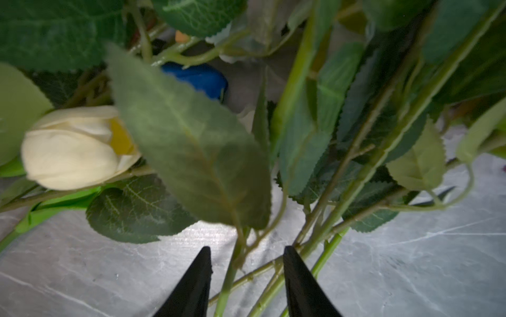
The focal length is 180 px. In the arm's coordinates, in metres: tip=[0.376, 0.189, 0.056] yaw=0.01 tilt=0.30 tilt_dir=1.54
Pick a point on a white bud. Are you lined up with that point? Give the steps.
White bud: pixel (78, 148)
Where the gripper would land: (247, 215)
Error right in the image ≈ -0.068 m
Error up in the image ≈ 0.056 m
Image right, in the arm's axes = (cos(yaw), sin(yaw)) = (cos(0.01), sin(0.01)) = (1.000, 0.010)
Image up, in the arm's axes = (-sin(yaw), cos(yaw)) = (-0.010, 1.000)
Move = error right * image right + error up * image up = -0.068 * (1.000, 0.010) + 0.056 * (-0.010, 1.000) = (-0.069, 0.055) m
New position = tip + move = (0.376, 0.189) + (-0.069, 0.055) = (0.307, 0.244) m
Length of the move = sqrt((-0.069)^2 + 0.055^2) = 0.088 m
Lined up (within 0.02 m)? 0.088 >= 0.02, so no
